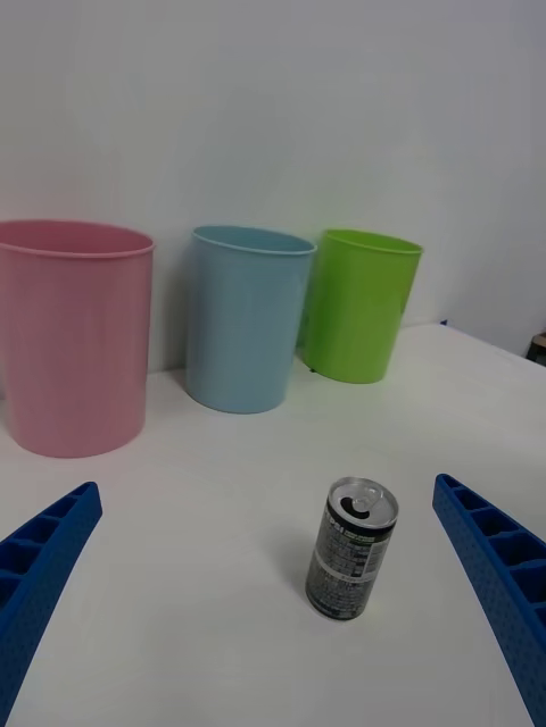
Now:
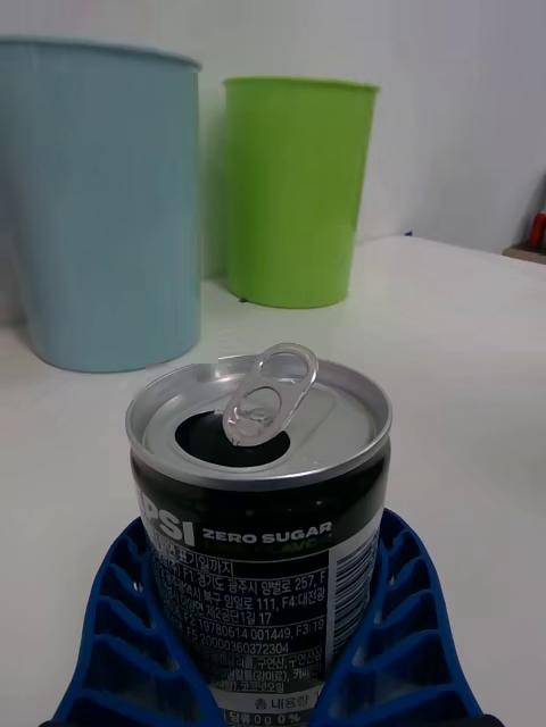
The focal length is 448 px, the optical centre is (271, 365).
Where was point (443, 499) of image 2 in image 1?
[418, 513]
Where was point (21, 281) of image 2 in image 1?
[194, 352]
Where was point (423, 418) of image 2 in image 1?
[418, 470]
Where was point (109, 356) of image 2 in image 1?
[237, 402]
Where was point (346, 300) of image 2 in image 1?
[385, 379]
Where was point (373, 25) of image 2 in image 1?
[432, 185]
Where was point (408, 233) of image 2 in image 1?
[444, 322]
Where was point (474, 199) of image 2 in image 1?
[506, 297]
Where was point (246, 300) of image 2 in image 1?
[315, 371]
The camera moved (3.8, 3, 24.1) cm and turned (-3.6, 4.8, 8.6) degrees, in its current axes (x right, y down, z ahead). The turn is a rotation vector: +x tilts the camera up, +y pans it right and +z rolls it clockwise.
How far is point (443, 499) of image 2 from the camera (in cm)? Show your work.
Match in image 1: (418, 513)
Lens distortion: small
Without the rotation = (418, 513) rotated by (3.6, -4.8, -8.6) degrees = (393, 459)
Shift in x = 393 - 443 = -50 px
Pixels from centre = 393 - 271 = 122 px
Depth = (focal length * move right - pixels from centre * move ahead) / shift = (448 * 3.8 - 122 * 24.1) / (-50) = (1702.4 - 2940.2) / (-50) = -1237.8 / (-50) = 24.8 cm
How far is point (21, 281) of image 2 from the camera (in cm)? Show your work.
Match in image 1: (194, 352)
Lens distortion: small
Without the rotation = (194, 352) rotated by (3.6, -4.8, -8.6) degrees = (151, 338)
Shift in x = 151 - 21 = 130 px
Pixels from centre = 151 - 271 = -120 px
Depth = (focal length * move right - pixels from centre * move ahead) / shift = (448 * 3.8 - (-120) * 24.1) / 130 = (1702.4 - (-2892)) / 130 = 4594.4 / 130 = 35.3 cm
